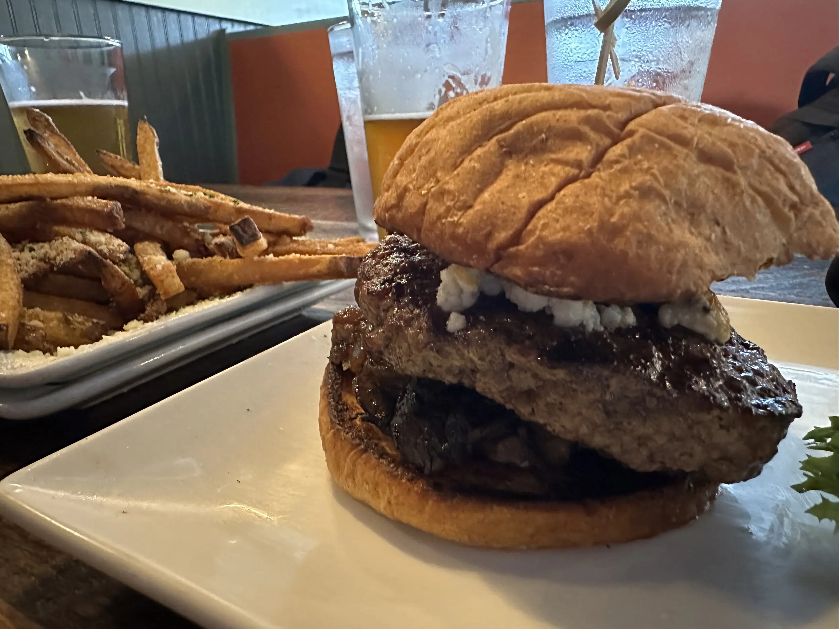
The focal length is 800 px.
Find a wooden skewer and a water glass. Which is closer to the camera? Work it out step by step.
Wooden skewer: pixel (603, 57), depth ~ 22.8 cm
Water glass: pixel (352, 126), depth ~ 49.1 cm
Compare the depths: 22.8 < 49.1
Closer to the camera: wooden skewer
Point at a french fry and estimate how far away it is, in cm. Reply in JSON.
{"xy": [264, 269], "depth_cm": 30.4}
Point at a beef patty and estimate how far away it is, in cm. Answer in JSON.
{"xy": [581, 372], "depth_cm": 18.7}
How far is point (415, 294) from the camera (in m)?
0.215
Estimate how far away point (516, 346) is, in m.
0.191
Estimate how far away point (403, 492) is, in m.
0.204
